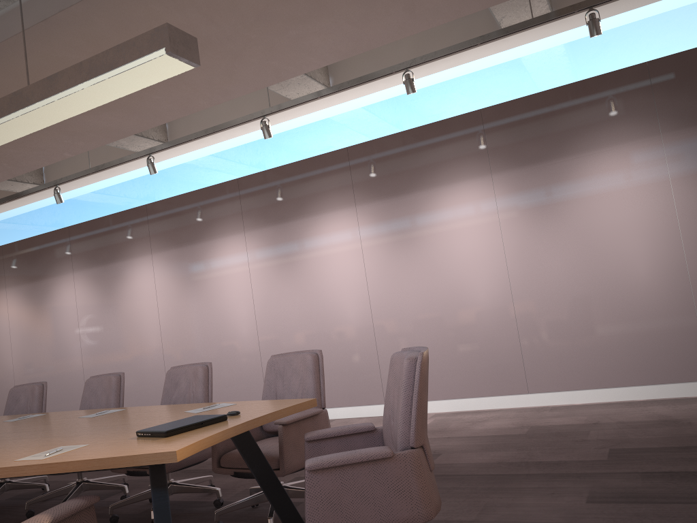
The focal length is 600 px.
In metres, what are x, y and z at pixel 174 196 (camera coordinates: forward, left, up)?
(8.02, 2.31, 0.86)

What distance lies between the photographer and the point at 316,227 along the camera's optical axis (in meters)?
7.04

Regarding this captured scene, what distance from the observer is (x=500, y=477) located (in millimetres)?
3775

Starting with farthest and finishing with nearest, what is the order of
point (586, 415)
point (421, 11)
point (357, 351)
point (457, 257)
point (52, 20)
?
point (357, 351), point (457, 257), point (586, 415), point (421, 11), point (52, 20)

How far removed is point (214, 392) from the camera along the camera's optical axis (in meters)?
7.67

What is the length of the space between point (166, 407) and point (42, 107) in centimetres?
180

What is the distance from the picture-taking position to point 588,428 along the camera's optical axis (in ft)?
15.5

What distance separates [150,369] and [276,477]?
572cm

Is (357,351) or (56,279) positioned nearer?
(357,351)

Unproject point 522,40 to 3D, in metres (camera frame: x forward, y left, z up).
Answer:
(6.24, -1.80, 2.28)

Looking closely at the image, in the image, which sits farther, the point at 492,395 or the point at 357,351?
the point at 357,351

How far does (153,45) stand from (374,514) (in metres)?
2.20

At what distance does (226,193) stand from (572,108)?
417 centimetres

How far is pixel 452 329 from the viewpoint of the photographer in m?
6.30

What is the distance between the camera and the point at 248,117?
5.94 metres

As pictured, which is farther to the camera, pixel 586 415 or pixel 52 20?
pixel 586 415

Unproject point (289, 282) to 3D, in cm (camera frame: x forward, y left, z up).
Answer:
(720, 70, -26)

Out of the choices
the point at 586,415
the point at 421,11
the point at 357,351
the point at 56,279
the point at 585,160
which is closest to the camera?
the point at 421,11

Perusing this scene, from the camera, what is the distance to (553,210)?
19.3 ft

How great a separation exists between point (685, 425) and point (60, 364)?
8139 millimetres

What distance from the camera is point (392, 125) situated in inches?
276

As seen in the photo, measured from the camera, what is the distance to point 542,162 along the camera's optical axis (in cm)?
592

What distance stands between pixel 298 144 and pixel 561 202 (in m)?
3.32
